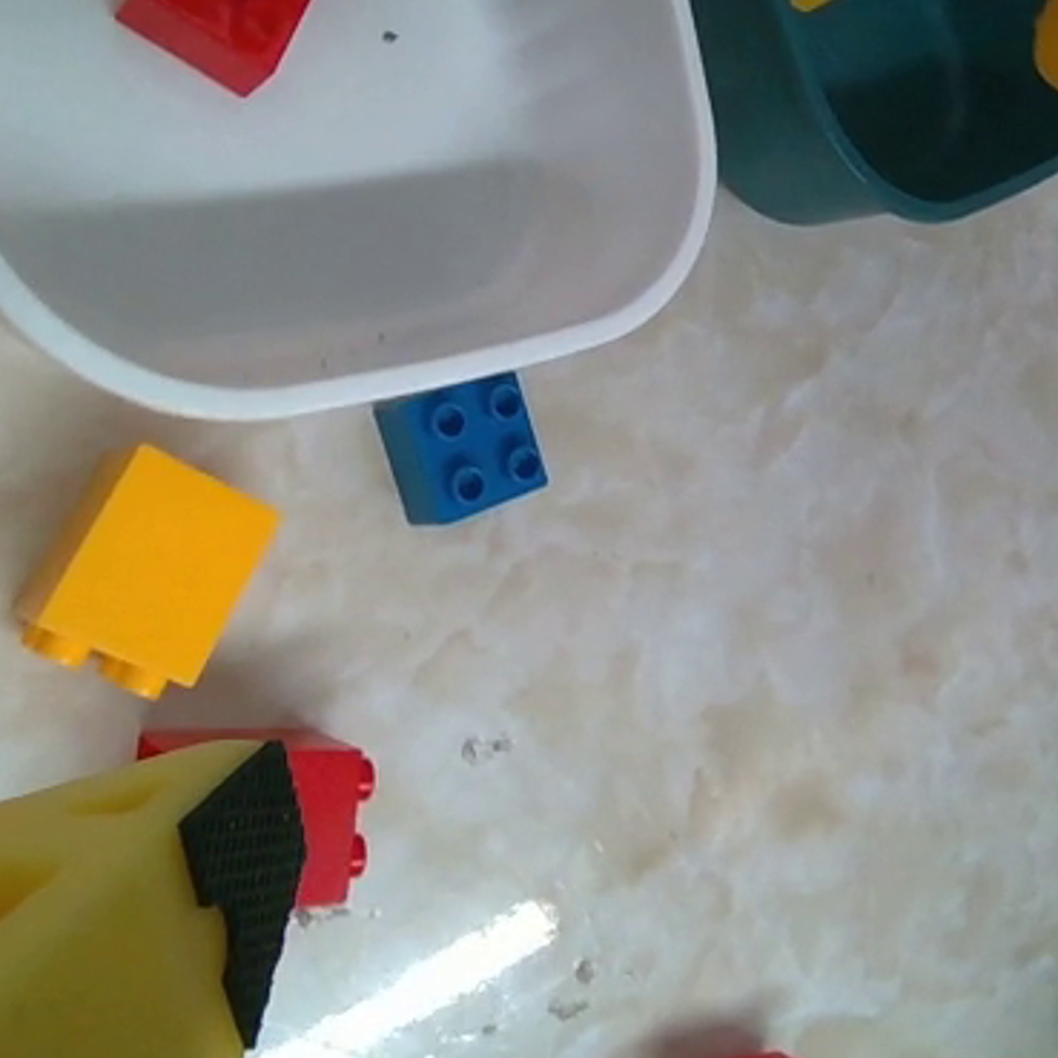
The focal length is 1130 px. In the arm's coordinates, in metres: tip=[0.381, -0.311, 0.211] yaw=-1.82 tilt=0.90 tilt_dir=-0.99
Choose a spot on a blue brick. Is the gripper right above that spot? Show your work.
Blue brick: at (460, 448)
Spot straight below the gripper: (160, 673)
Offset right in the picture ≈ 0.068 m
Offset up in the picture ≈ 0.049 m
Picture right, in the arm's axes = (cos(yaw), sin(yaw)) = (cos(-1.82), sin(-1.82)) = (-0.247, -0.969)
Picture up, in the arm's axes = (-sin(yaw), cos(yaw)) = (0.969, -0.247)
Move = offset right × picture right + offset up × picture up = 0.068 × (-0.247, -0.969) + 0.049 × (0.969, -0.247) = (0.031, -0.078) m
Goal = tip + move = (0.381, -0.311) + (0.031, -0.078) = (0.412, -0.389) m
Distance to move = √(0.031² + (-0.078)²) = 0.084 m
Lined up (within 0.02 m)? 0.084 ≥ 0.02, so no
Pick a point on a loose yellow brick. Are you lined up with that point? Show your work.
Loose yellow brick: at (147, 566)
Spot straight below the gripper: (160, 673)
Offset right in the picture ≈ -0.004 m
Offset up in the picture ≈ 0.021 m
Picture right, in the arm's axes = (cos(yaw), sin(yaw)) = (cos(-1.82), sin(-1.82)) = (-0.247, -0.969)
Picture up, in the arm's axes = (-sin(yaw), cos(yaw)) = (0.969, -0.247)
Move = offset right × picture right + offset up × picture up = -0.004 × (-0.247, -0.969) + 0.021 × (0.969, -0.247) = (0.021, -0.001) m
Goal = tip + move = (0.381, -0.311) + (0.021, -0.001) = (0.402, -0.312) m
Distance to move = √(0.021² + (-0.001)²) = 0.021 m
Lined up (within 0.02 m)? 0.021 ≥ 0.02, so no
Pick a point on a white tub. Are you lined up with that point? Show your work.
White tub: at (658, 245)
Spot straight below the gripper: (160, 673)
Offset right in the picture ≈ 0.096 m
Offset up in the picture ≈ 0.097 m
Picture right, in the arm's axes = (cos(yaw), sin(yaw)) = (cos(-1.82), sin(-1.82)) = (-0.247, -0.969)
Picture up, in the arm's axes = (-sin(yaw), cos(yaw)) = (0.969, -0.247)
Move = offset right × picture right + offset up × picture up = 0.096 × (-0.247, -0.969) + 0.097 × (0.969, -0.247) = (0.070, -0.117) m
Goal = tip + move = (0.381, -0.311) + (0.070, -0.117) = (0.451, -0.428) m
Distance to move = √(0.070² + (-0.117)²) = 0.136 m
Lined up (within 0.02 m)? 0.136 ≥ 0.02, so no
